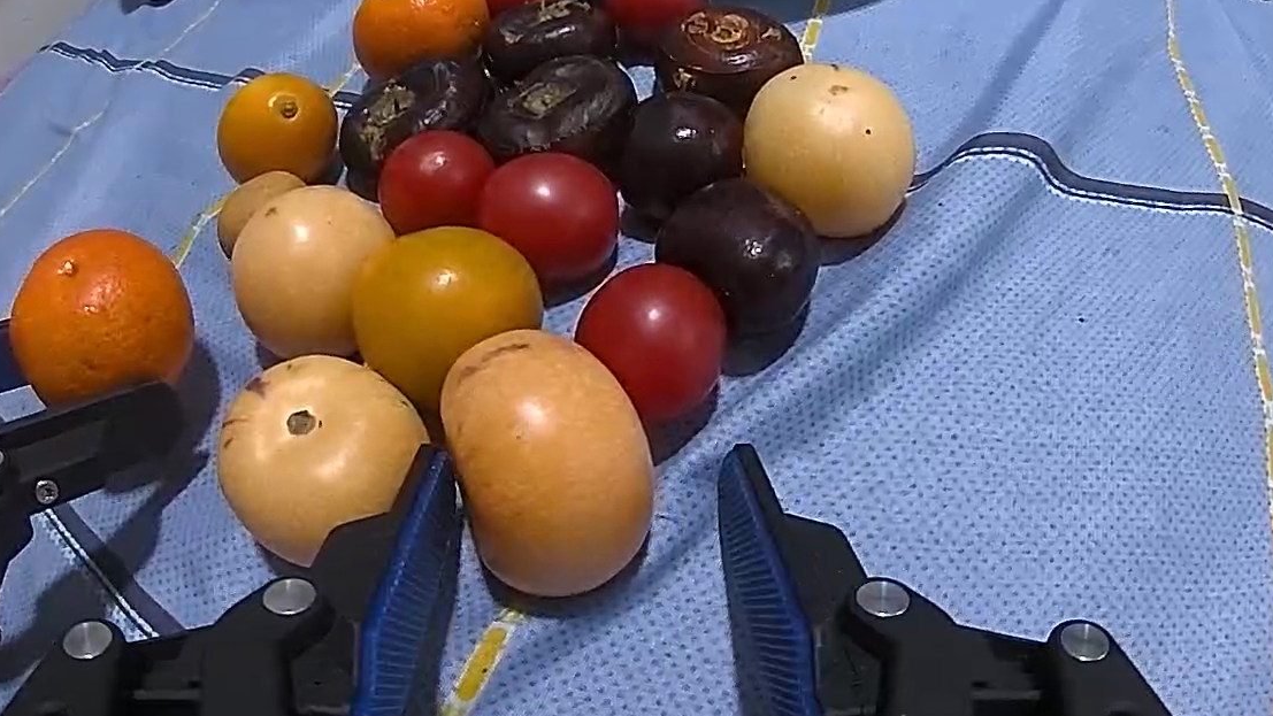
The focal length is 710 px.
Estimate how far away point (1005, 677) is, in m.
0.061
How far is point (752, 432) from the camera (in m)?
0.130
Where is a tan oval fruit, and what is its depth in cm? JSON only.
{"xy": [543, 437], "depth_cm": 9.7}
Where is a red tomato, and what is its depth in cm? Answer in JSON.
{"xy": [652, 323], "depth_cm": 12.4}
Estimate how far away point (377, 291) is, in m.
0.133
